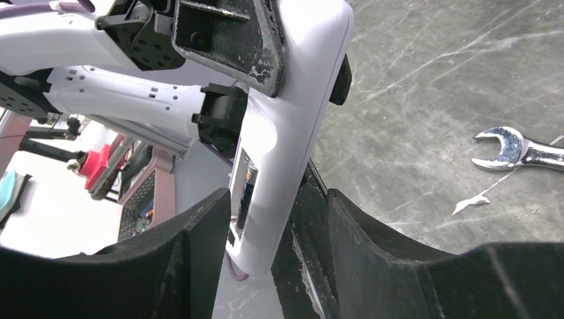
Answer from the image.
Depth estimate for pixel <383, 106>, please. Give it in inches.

Approximately 15.3 in

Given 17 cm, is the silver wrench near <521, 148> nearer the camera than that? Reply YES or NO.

NO

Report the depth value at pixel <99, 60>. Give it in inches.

Approximately 12.0 in

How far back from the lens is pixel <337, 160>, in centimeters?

Approximately 41.0 cm

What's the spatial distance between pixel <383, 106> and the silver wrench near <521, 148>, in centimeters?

Approximately 16.3 cm

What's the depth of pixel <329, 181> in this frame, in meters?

Approximately 0.405 m

